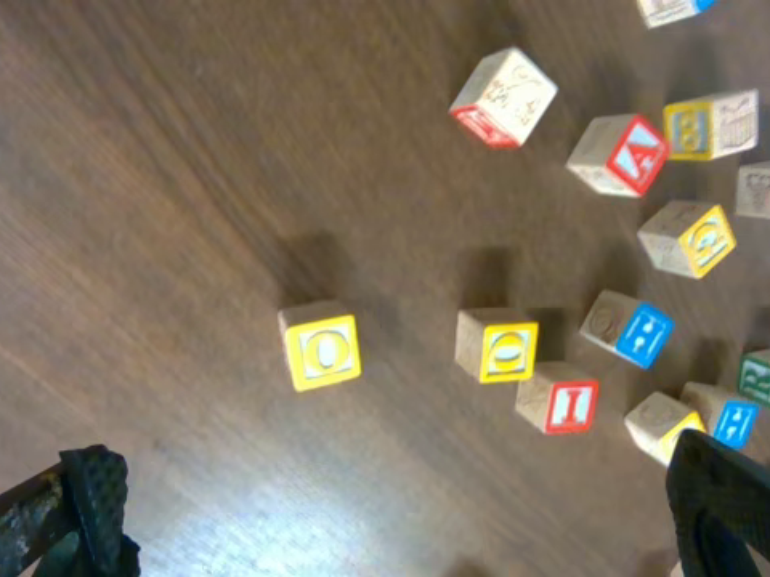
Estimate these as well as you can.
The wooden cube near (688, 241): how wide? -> 4.7 cm.
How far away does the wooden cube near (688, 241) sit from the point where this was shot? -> 27.9 cm.
